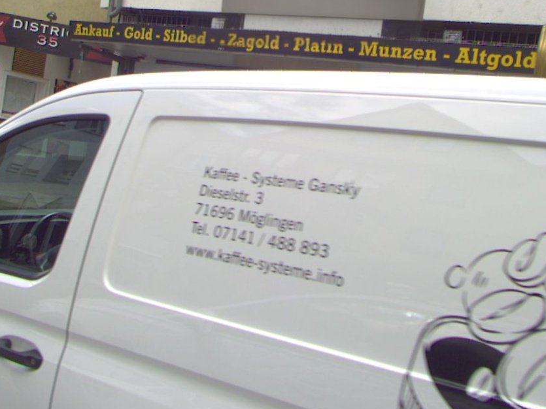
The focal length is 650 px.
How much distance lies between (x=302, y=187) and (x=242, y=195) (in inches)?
9.2

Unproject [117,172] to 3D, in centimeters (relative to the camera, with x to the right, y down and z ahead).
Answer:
(-45, -9, 186)

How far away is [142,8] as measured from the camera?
38.2 feet

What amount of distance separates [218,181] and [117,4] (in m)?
11.2

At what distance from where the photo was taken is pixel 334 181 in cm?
130

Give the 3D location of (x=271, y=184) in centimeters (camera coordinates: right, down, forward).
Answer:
(0, -5, 162)

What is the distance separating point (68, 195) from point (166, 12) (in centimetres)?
1022

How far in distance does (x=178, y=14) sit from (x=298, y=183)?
35.3 ft

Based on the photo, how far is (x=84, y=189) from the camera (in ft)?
6.39

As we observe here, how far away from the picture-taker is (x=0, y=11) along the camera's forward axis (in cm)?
1256

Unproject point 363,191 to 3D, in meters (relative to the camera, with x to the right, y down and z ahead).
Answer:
(0.21, -0.03, 1.49)

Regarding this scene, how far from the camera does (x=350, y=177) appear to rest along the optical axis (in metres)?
1.27

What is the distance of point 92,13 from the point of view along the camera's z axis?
1458 centimetres

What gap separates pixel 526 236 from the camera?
1.46m

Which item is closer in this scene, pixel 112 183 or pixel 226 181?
pixel 226 181

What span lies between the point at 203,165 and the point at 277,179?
0.38m

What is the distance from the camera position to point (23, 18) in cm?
1299

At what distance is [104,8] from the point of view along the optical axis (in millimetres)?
12039

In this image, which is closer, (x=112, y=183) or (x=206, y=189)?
(x=206, y=189)

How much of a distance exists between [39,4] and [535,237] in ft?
45.0
